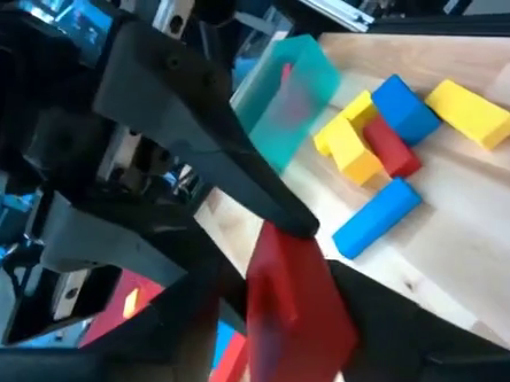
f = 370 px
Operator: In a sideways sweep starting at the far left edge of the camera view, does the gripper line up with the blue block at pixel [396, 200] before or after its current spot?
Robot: After.
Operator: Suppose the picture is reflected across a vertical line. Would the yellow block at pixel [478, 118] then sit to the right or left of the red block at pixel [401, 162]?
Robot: Left.
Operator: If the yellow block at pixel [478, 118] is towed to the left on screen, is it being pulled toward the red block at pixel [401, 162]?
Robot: Yes.
